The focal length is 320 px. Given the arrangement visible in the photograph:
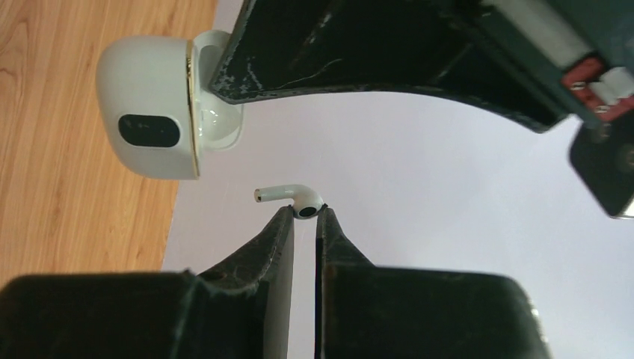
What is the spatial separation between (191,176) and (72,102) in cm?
25.9

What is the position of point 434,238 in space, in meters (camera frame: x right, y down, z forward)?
(0.212, 0.106, 0.561)

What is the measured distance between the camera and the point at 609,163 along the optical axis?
0.115 meters

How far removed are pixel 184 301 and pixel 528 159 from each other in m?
0.652

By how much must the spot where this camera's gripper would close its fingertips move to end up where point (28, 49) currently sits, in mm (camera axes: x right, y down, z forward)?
(-215, -117, 97)

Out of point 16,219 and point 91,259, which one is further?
point 91,259

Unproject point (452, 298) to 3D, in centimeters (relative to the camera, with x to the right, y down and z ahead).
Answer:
(1.4, 1.2, 3.2)

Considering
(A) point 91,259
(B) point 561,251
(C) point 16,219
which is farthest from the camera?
(B) point 561,251

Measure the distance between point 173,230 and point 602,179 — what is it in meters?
0.584

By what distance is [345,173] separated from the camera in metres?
0.566

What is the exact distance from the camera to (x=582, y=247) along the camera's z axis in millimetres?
553

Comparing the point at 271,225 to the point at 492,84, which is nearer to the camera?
the point at 492,84

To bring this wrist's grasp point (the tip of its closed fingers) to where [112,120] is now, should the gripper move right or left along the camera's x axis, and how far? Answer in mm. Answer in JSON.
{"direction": "left", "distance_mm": 59}

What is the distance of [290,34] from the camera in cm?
10.7

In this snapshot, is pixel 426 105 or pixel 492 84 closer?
pixel 492 84

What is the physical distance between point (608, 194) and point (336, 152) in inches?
18.16

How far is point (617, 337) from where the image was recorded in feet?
1.815

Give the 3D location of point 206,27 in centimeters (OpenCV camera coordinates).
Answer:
(-18.3, -25.7, 54.6)

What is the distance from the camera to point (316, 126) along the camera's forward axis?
1.865ft

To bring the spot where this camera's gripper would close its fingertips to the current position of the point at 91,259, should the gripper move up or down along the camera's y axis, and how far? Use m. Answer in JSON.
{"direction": "down", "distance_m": 0.078}

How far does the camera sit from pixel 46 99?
0.887ft

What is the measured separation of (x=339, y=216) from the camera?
567mm

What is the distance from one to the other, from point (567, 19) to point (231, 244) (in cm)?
55.9

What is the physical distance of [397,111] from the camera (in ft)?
1.852

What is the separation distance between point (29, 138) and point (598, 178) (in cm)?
37.1

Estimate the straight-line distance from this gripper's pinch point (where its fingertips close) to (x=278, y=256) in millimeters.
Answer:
61

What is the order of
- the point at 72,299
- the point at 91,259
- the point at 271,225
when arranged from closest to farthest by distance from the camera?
the point at 72,299 → the point at 271,225 → the point at 91,259
